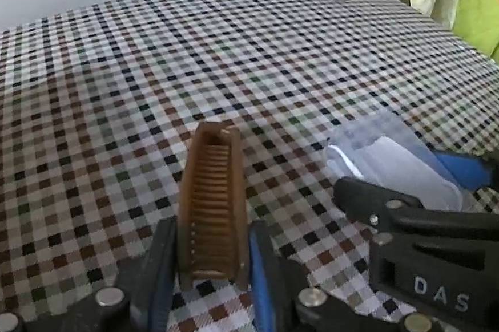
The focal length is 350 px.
[request] What's the camera's distance to the brown wooden comb @ (213, 203) in centimetres? Number only.
[reply] 12.5
[request] Judging by the image, how wide do you think the brown wooden comb @ (213, 203) is in centimetres? Number only.
[reply] 2.4
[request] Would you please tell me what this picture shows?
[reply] A brown object with a row of ridges sits between the gripper's fingers above a checked cloth, with a clear plastic item off to the right.
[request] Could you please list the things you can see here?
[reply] Brown ridged object, checked cloth, clear plastic item, gripper parts
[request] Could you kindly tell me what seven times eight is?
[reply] Fifty-six
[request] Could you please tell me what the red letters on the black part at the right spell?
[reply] The letters are whitish, not red; they read "DAS".
